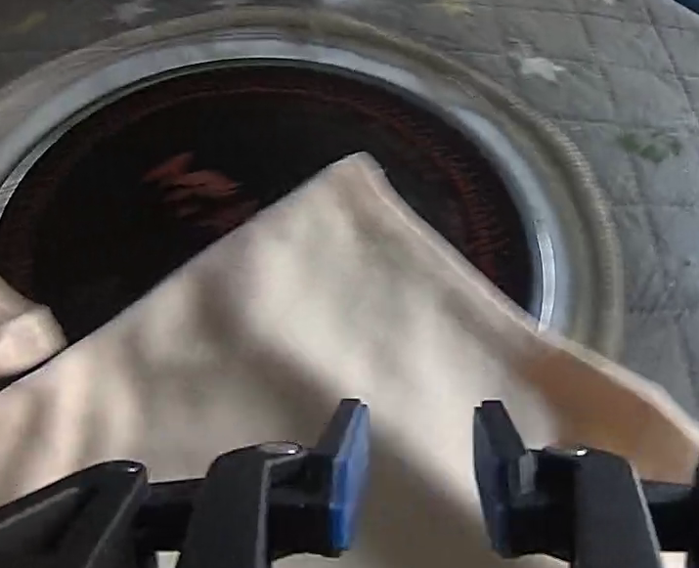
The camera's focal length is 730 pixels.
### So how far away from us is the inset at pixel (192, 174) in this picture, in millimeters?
Approximately 309 millimeters

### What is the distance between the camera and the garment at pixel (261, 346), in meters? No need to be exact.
Approximately 0.24 meters

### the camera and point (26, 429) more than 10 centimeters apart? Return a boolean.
True

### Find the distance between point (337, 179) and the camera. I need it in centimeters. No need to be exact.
Approximately 29 centimeters

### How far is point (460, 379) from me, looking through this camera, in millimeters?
Approximately 239 millimeters

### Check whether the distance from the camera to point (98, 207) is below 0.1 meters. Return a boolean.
False

